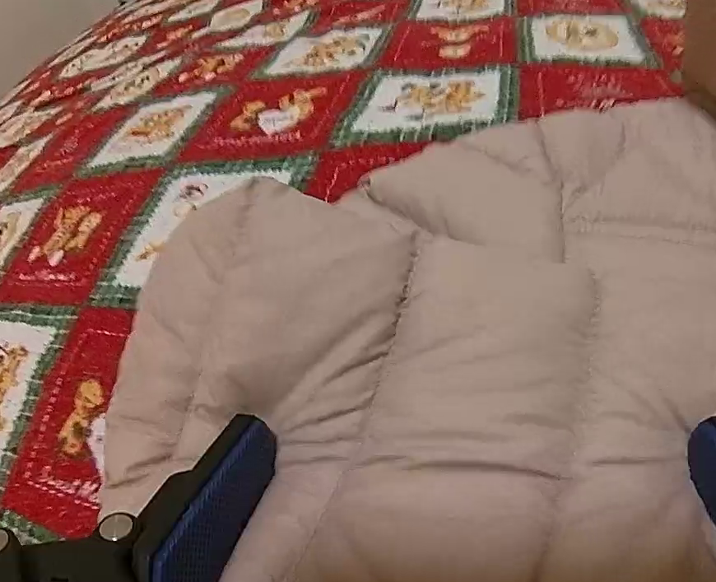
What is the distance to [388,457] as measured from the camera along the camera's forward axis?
0.320 feet

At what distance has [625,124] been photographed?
164 mm

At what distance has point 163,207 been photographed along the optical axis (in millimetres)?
235

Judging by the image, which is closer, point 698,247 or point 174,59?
point 698,247

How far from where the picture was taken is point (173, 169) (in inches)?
10.12

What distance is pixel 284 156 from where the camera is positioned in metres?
0.24

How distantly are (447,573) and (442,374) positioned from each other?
0.04 meters

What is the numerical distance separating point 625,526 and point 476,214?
9.5 centimetres

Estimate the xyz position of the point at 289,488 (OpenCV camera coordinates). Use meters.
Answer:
(-0.016, 0.042, 0.102)

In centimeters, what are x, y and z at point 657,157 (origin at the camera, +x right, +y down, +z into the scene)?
(10.3, -4.7, 14.9)

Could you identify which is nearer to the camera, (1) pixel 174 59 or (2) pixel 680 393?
(2) pixel 680 393

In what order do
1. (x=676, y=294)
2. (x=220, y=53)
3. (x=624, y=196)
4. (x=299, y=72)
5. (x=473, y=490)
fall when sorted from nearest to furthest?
(x=473, y=490)
(x=676, y=294)
(x=624, y=196)
(x=299, y=72)
(x=220, y=53)

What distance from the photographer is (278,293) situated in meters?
0.12

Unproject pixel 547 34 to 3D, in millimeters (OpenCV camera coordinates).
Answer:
(120, -173, 290)

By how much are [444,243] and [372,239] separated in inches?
0.74

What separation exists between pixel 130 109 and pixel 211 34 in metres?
0.17

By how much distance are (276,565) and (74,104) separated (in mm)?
501

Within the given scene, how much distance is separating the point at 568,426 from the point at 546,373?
0.042ft

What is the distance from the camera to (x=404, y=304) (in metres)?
0.12

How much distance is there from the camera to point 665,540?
7.4 cm

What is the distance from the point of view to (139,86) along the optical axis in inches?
15.23

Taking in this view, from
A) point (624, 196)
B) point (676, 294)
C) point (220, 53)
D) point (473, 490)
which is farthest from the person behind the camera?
point (220, 53)
